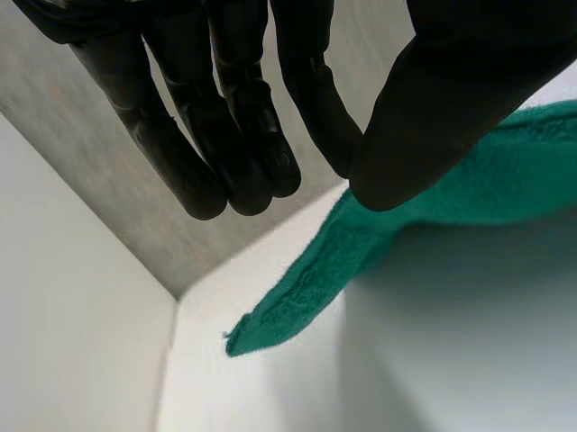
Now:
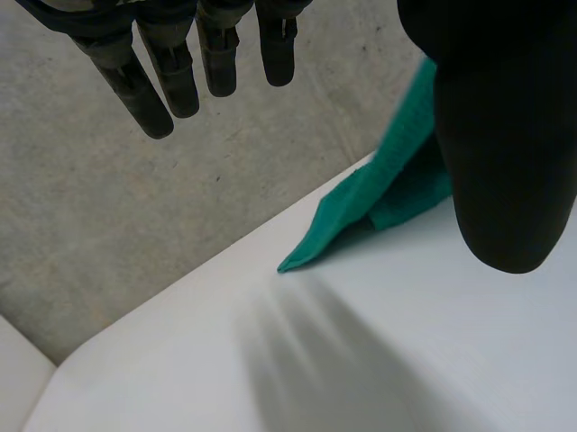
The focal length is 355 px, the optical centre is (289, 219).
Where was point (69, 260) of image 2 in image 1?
[183, 219]
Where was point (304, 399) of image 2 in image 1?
[405, 297]
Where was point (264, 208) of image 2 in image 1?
[333, 175]
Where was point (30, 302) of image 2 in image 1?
[155, 251]
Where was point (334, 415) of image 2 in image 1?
[429, 302]
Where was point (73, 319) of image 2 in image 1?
[186, 264]
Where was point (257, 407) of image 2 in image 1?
[371, 305]
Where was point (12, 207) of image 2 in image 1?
[143, 177]
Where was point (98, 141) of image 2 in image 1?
hidden
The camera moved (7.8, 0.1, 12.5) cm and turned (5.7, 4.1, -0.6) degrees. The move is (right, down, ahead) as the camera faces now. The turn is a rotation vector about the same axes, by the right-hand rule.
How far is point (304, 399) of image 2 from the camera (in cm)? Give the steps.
Same point in image 1: (405, 297)
Lens distortion: small
Corrected for the turn = (405, 297) rotated by (-5.7, -4.1, 0.6) degrees = (379, 334)
Parallax in x = 379 - 304 = 75 px
Pixels from centre = 379 - 289 = 90 px
Depth = (focal length * move right - pixels from centre * move ahead) / parallax = (355 * 7.8 - 90 * 12.5) / 75 = (2769 - 1125) / 75 = 1644 / 75 = 21.9 cm
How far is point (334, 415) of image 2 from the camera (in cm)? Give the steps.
Same point in image 1: (429, 302)
Lens distortion: small
Corrected for the turn = (429, 302) rotated by (-5.7, -4.1, 0.6) degrees = (403, 339)
Parallax in y = 339 - 415 = -76 px
Pixels from centre = 339 - 219 = 120 px
Depth = (focal length * move down - pixels from centre * move ahead) / parallax = (355 * 0.1 - 120 * 12.5) / (-76) = (35.5 - 1500) / (-76) = -1464.5 / (-76) = 19.3 cm
